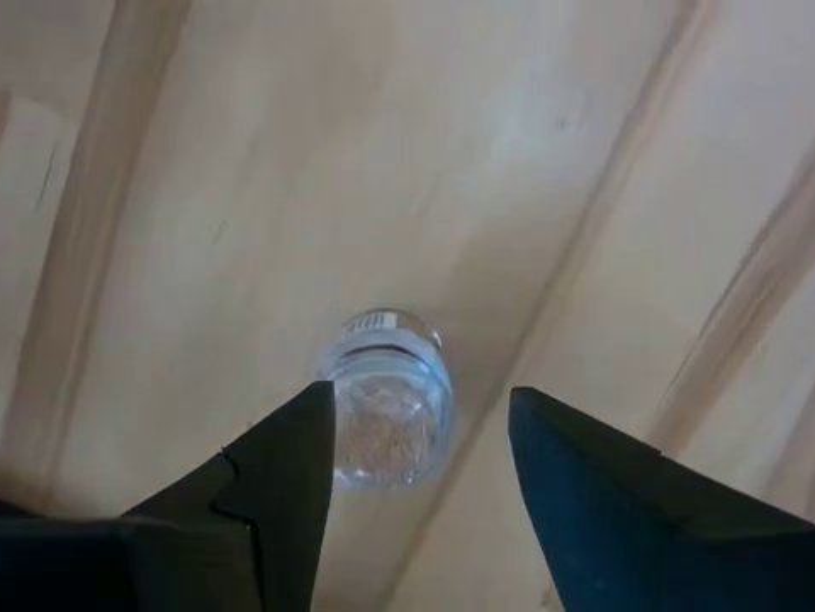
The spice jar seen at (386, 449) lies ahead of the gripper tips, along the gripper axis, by 0.019 meters.
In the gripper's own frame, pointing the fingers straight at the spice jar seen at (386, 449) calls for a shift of 0.007 meters to the left and 0.023 meters down.
